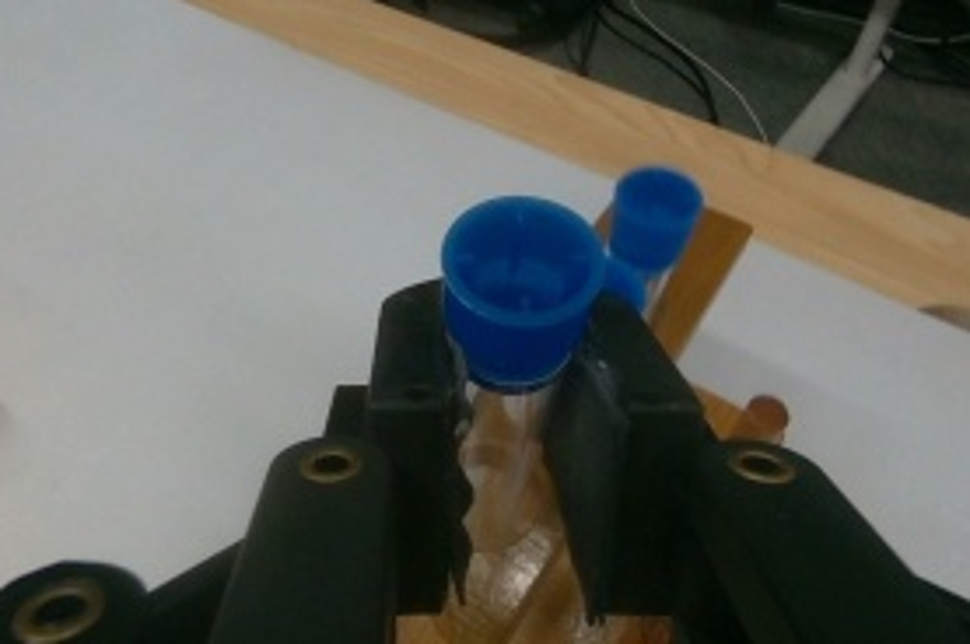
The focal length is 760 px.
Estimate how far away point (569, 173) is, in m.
0.348
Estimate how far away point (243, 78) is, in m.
0.401
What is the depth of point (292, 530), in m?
0.062
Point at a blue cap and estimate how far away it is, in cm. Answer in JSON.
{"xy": [523, 250], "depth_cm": 8.3}
